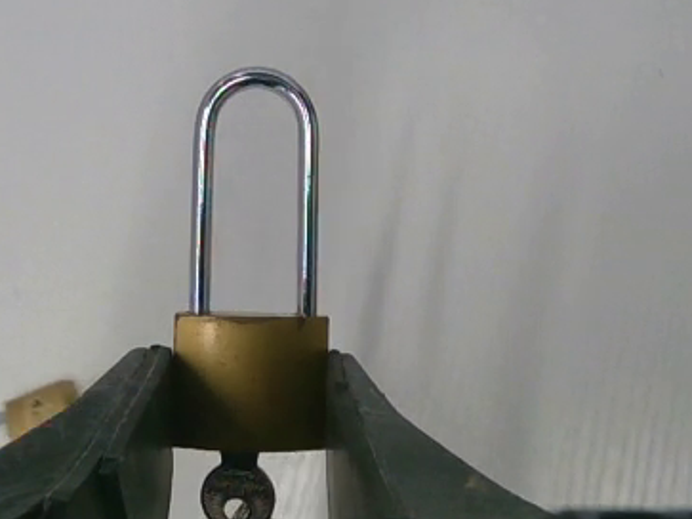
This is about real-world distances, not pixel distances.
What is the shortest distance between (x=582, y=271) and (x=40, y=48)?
0.238 metres

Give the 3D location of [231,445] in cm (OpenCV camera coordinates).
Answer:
(-2.1, 3.4, 13.5)

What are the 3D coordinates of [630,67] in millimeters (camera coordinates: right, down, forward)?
(102, -69, 283)

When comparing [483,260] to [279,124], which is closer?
[483,260]

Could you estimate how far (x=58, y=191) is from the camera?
0.971ft

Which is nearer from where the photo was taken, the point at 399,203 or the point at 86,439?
the point at 86,439

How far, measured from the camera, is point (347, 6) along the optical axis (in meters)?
0.301

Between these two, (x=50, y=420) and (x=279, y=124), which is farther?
(x=279, y=124)

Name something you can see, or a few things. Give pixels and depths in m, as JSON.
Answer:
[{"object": "padlock", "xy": [250, 374], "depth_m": 0.137}, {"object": "key", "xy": [237, 495], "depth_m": 0.141}]

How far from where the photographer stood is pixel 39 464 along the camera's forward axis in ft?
0.272

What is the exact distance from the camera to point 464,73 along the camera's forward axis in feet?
0.948

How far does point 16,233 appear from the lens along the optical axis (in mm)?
293

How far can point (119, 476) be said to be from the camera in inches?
3.56

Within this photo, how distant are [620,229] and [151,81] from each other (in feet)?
0.620

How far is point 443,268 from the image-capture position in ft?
0.894

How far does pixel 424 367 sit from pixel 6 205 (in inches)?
7.11

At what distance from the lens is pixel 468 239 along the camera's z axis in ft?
0.899

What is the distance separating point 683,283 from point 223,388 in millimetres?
187
